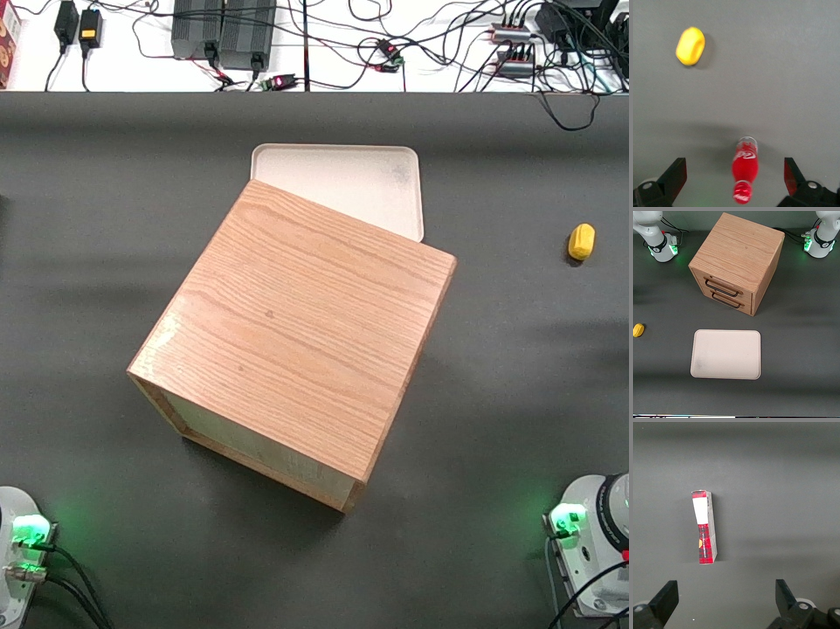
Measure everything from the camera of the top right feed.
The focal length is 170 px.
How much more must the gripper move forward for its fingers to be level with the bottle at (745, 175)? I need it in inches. 4.3 inches
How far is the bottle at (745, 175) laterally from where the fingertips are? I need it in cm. 1.1 centimetres right
